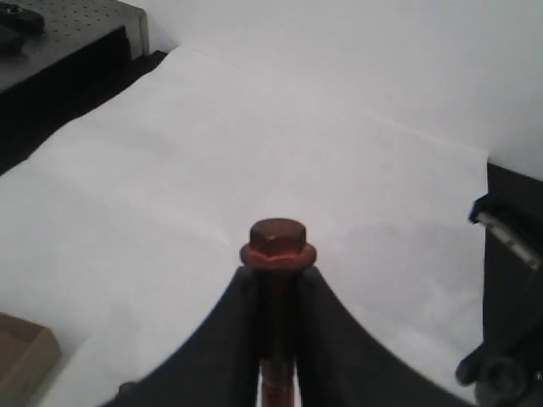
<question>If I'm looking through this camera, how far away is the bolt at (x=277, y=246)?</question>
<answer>I'd estimate 10.6 cm.</answer>
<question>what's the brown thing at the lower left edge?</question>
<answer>It looks like part of a cardboard box.</answer>
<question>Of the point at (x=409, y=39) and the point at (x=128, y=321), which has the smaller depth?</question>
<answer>The point at (x=128, y=321), it seems.</answer>
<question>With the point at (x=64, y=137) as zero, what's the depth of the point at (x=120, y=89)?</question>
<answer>Around 10.2 cm deeper.</answer>
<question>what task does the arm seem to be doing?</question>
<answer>picking up or moving a bolt</answer>
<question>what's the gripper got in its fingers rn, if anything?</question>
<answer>a reddish-brown bolt</answer>
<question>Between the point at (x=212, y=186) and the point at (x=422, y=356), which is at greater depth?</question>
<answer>That would be the point at (x=212, y=186).</answer>
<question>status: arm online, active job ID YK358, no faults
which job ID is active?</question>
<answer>YK358</answer>
